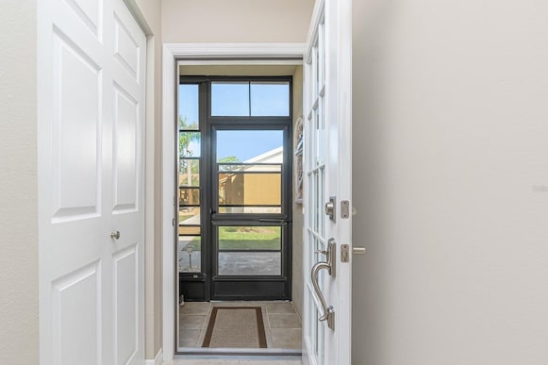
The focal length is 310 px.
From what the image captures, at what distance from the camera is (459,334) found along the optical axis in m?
0.63

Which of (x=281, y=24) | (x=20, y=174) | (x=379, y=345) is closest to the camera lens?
(x=20, y=174)

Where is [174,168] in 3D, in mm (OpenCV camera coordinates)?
(-671, -94, 2040)

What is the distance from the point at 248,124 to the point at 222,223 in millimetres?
1106

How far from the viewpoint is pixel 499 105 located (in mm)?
544

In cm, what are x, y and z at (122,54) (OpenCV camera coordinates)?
(-75, -63, 150)

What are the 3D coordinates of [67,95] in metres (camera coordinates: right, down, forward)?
(-0.71, -0.30, 1.03)

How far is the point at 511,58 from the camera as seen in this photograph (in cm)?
52

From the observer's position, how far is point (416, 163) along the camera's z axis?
32.1 inches

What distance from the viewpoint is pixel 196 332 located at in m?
2.47

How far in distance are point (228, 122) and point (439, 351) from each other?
293 cm

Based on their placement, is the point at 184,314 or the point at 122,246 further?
the point at 184,314

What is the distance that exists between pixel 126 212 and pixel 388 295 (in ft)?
4.17

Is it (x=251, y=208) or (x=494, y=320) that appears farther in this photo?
(x=251, y=208)

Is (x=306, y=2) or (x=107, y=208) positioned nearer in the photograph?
(x=107, y=208)

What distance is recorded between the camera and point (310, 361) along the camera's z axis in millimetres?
1561

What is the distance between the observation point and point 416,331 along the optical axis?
2.62 feet

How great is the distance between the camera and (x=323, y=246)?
1254 millimetres

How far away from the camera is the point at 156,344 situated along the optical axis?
1.87 meters

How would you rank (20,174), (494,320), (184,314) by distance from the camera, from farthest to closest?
(184,314)
(20,174)
(494,320)

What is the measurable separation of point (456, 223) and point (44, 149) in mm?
1117

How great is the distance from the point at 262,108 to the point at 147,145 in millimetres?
1707

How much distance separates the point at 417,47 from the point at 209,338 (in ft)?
7.77
